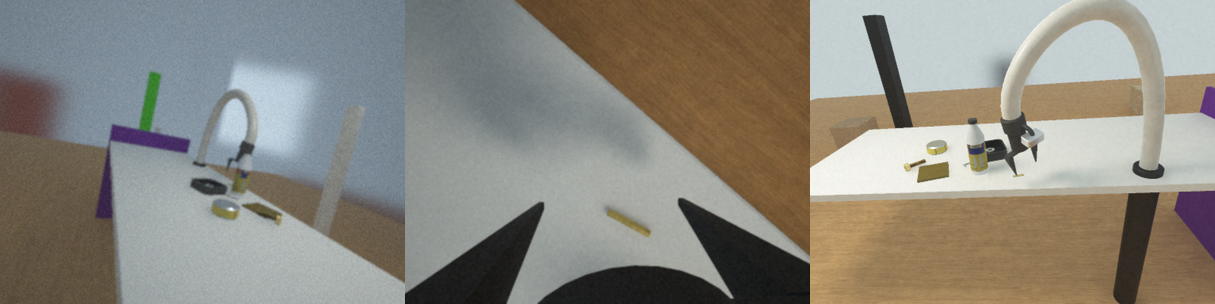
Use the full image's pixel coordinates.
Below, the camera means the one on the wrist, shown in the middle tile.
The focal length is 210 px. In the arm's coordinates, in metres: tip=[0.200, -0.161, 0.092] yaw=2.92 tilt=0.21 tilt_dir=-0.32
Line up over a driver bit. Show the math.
Driver bit: at (629, 222)
Going straight down, the gripper lands at: (619, 179)
Error right in the picture ~ 0.009 m
Error up in the picture ~ -0.034 m
Picture right, in the arm's axes = (cos(yaw), sin(yaw)) = (cos(2.92), sin(2.92)) = (-0.976, 0.220)
Picture up, in the arm's axes = (-sin(yaw), cos(yaw)) = (-0.220, -0.976)
Move = error right * picture right + error up * picture up = 0.009 * (-0.976, 0.220) + (-0.034) * (-0.220, -0.976) = (-0.001, 0.035) m
New position = tip + move = (0.200, -0.161) + (-0.001, 0.035) = (0.199, -0.126) m
Distance to move = sqrt((-0.001)**2 + 0.035**2) = 0.035 m
Already lined up (within 0.02 m)? 0.035 >= 0.02, so no
